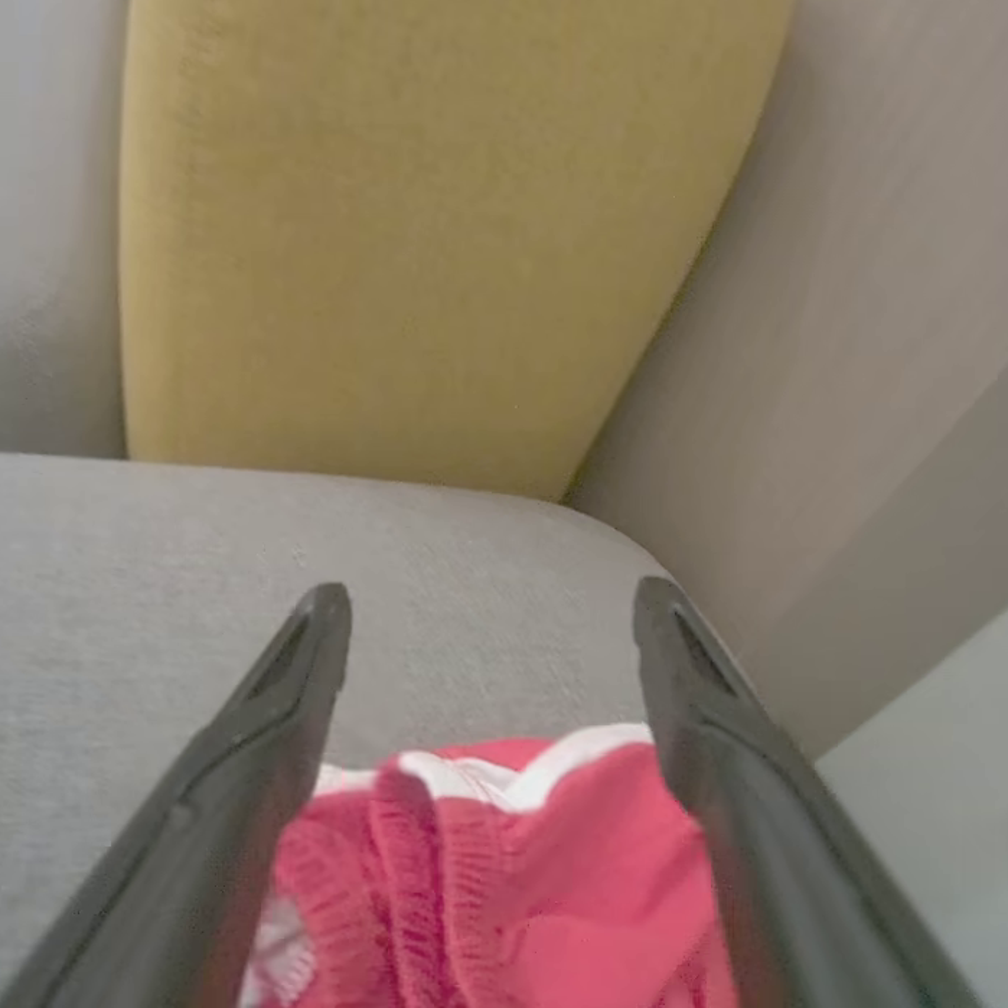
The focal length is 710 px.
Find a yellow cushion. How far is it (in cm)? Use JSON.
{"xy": [431, 144], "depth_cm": 31.2}
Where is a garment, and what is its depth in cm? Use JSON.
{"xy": [489, 880], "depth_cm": 16.7}
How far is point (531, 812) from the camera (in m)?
0.18
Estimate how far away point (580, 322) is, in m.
0.40
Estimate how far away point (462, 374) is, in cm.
40.2
